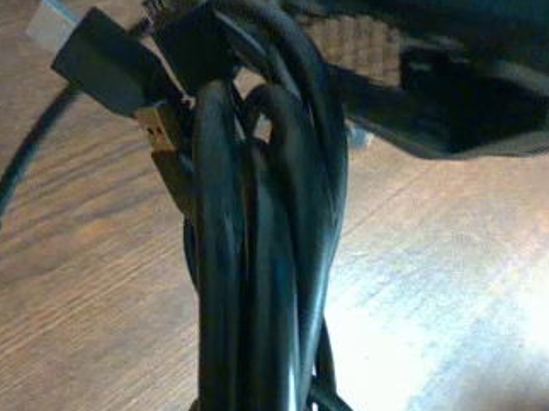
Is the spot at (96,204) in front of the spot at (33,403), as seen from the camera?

no

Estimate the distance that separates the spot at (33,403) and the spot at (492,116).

7.3 inches

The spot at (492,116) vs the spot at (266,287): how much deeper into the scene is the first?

2.8 inches

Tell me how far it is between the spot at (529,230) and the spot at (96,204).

14.5 inches

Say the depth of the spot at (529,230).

18.2 inches

